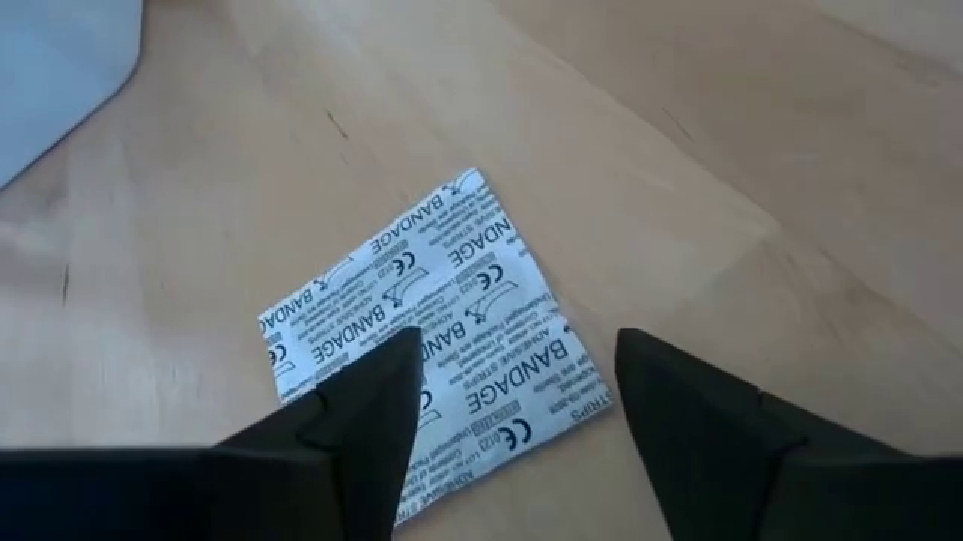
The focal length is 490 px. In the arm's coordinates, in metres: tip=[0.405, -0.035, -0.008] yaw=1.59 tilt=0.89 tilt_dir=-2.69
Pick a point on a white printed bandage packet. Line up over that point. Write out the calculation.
White printed bandage packet: pixel (443, 277)
Where the gripper would land: (538, 358)
Gap right in the picture ≈ -0.027 m
Gap up in the picture ≈ 0.027 m
Picture right, in the arm's axes = (cos(yaw), sin(yaw)) = (cos(1.59), sin(1.59)) = (-0.019, 1.000)
Picture up, in the arm's axes = (-sin(yaw), cos(yaw)) = (-1.000, -0.019)
Move = gap right * picture right + gap up * picture up = -0.027 * (-0.019, 1.000) + 0.027 * (-1.000, -0.019) = (-0.026, -0.028) m
Goal = tip + move = (0.405, -0.035) + (-0.026, -0.028) = (0.379, -0.063) m
Length of the move = sqrt((-0.026)^2 + (-0.028)^2) = 0.038 m
Lined up before the move (within 0.02 m)? 0.038 >= 0.02, so no
